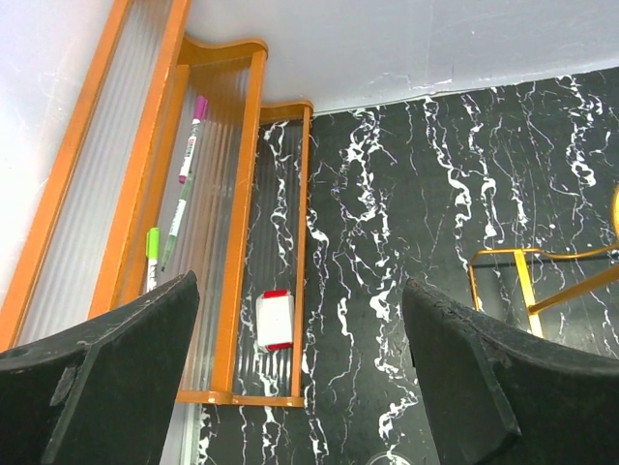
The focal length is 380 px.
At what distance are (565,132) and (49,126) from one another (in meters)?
0.673

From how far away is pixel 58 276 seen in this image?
0.315 metres

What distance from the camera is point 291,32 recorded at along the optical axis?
1.825 ft

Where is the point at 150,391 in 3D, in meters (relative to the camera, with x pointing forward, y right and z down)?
(0.105, -0.042, 0.044)

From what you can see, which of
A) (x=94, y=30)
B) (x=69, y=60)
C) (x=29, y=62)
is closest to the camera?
(x=29, y=62)

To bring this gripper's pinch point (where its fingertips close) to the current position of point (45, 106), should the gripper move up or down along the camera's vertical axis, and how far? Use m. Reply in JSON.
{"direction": "up", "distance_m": 0.145}

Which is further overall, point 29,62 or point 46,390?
point 29,62

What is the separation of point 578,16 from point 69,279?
72.1 centimetres

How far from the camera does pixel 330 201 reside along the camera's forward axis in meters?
0.603

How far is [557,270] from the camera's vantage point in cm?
49.2

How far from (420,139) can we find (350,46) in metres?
0.181

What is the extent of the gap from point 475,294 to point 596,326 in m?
0.141

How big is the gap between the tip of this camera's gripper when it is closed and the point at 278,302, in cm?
39.5

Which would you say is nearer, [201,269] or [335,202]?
[201,269]

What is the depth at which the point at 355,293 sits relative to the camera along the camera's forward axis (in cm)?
53.8

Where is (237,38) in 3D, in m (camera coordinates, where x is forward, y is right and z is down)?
(0.563, -0.097, -0.294)

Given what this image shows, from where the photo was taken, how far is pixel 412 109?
0.637 metres

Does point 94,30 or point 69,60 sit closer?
point 69,60

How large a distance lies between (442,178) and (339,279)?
22.0cm

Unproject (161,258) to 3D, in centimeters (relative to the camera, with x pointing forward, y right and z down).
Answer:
(44.8, -16.7, 2.7)

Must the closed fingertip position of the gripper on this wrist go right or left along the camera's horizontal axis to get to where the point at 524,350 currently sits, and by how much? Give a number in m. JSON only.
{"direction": "right", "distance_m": 0.047}

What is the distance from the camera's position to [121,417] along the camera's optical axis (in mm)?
89

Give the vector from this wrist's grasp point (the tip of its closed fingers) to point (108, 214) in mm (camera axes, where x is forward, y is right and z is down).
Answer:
(186, -170, -37)

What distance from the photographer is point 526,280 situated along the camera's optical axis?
1.476 feet

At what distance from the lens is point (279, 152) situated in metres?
0.660

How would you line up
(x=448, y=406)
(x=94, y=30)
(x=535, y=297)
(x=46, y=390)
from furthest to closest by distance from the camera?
(x=535, y=297) → (x=94, y=30) → (x=448, y=406) → (x=46, y=390)

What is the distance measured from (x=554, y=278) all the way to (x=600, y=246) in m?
0.075
